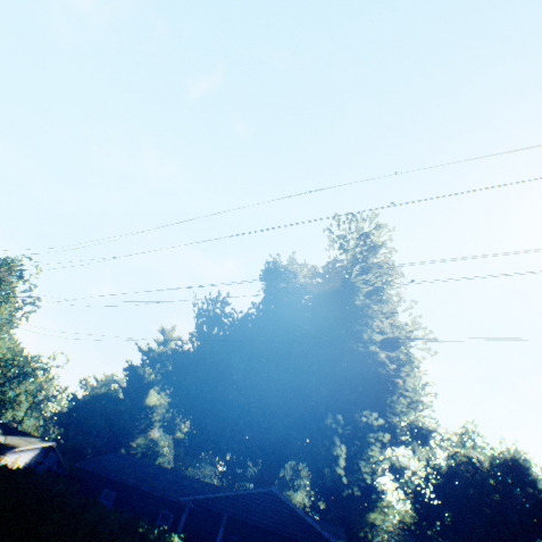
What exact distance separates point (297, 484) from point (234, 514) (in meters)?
57.4

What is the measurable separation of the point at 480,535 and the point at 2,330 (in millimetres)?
85065

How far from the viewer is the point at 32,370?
5572 centimetres

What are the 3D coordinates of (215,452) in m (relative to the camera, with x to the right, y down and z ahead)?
(-5.58, 18.16, 35.07)

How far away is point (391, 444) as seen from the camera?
4046 centimetres

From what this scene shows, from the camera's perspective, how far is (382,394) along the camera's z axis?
3604cm

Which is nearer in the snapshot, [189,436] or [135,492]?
[135,492]

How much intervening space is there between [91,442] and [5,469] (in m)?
28.1

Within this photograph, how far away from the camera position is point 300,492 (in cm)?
6657

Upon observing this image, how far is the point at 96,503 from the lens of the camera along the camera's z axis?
1467 cm

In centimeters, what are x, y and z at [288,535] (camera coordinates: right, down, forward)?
(98, 1602, 2142)

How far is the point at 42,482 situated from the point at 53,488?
28.3 inches

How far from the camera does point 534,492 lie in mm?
40508

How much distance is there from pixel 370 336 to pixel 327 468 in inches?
397

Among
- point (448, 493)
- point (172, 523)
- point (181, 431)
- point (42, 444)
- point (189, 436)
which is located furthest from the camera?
point (181, 431)

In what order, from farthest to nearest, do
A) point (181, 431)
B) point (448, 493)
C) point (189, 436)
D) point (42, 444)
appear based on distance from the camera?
point (181, 431) → point (448, 493) → point (189, 436) → point (42, 444)

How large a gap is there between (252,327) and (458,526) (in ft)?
136

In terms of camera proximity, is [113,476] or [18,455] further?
[18,455]

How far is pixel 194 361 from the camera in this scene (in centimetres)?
3731

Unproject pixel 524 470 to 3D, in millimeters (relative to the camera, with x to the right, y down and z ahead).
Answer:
(29853, 23931, 44243)

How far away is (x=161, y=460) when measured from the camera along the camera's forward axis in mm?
57718

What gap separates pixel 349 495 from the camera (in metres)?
33.3
